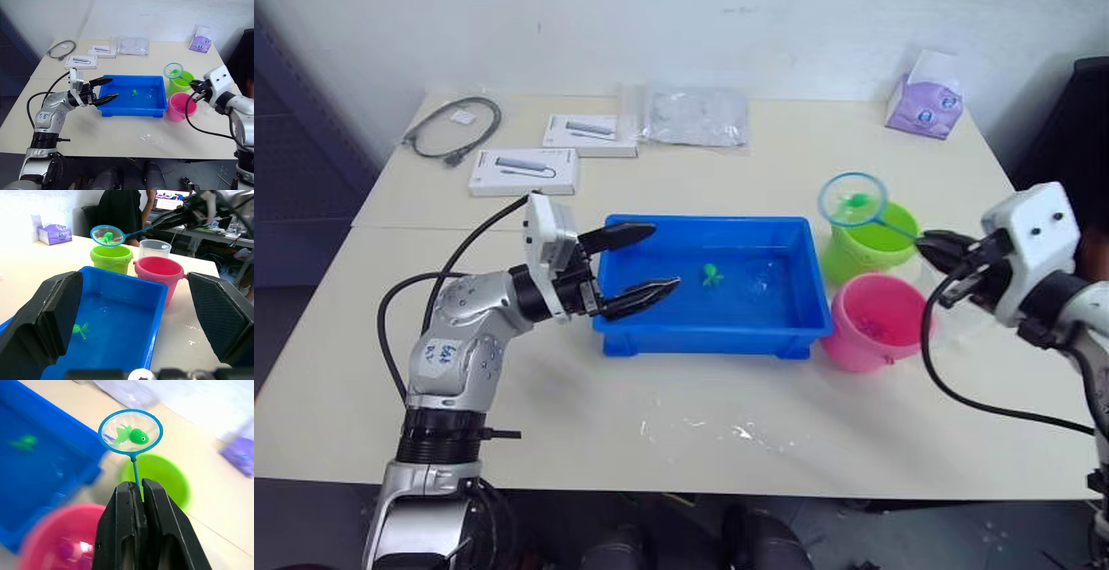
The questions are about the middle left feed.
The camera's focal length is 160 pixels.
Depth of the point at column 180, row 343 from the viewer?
~28.0 cm

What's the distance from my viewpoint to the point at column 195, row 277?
~8.8 cm

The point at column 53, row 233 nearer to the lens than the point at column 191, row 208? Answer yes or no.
No

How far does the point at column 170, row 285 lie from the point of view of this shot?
~32.8 cm

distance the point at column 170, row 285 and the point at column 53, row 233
~57.2 cm

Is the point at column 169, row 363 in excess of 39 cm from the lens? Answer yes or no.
No

